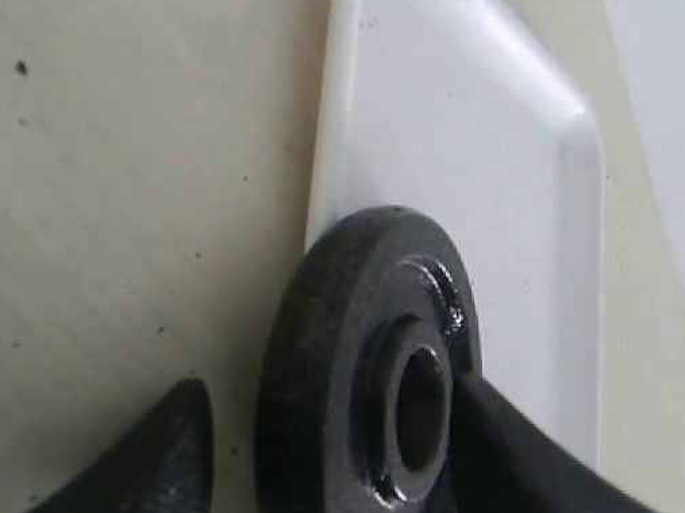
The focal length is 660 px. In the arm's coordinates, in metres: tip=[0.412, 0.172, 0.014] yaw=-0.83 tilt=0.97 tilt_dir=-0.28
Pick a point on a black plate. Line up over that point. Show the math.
Black plate: at (311, 462)
Going straight down, the gripper lands at: (331, 420)
Offset right in the picture ≈ -0.004 m
Offset up in the picture ≈ -0.007 m
Picture right, in the arm's axes = (cos(yaw), sin(yaw)) = (cos(-0.83), sin(-0.83)) = (0.675, -0.738)
Picture up, in the arm's axes = (-sin(yaw), cos(yaw)) = (0.738, 0.675)
Move = offset right * picture right + offset up * picture up = -0.004 * (0.675, -0.738) + (-0.007) * (0.738, 0.675) = (-0.008, -0.002) m
Goal = tip + move = (0.412, 0.172) + (-0.008, -0.002) = (0.404, 0.170) m
Distance to move = sqrt((-0.008)^2 + (-0.002)^2) = 0.008 m
Lined up to begin with (within 0.02 m)? 0.008 < 0.02, so yes
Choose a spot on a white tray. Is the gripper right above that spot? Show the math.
White tray: at (472, 151)
Going straight down, the gripper lands at: (331, 420)
Offset right in the picture ≈ 0.104 m
Offset up in the picture ≈ 0.071 m
Picture right, in the arm's axes = (cos(yaw), sin(yaw)) = (cos(-0.83), sin(-0.83)) = (0.675, -0.738)
Picture up, in the arm's axes = (-sin(yaw), cos(yaw)) = (0.738, 0.675)
Move = offset right * picture right + offset up * picture up = 0.104 * (0.675, -0.738) + 0.071 * (0.738, 0.675) = (0.123, -0.029) m
Goal = tip + move = (0.412, 0.172) + (0.123, -0.029) = (0.535, 0.143) m
Distance to move = sqrt(0.123^2 + (-0.029)^2) = 0.126 m
Lined up (within 0.02 m)? 0.126 >= 0.02, so no
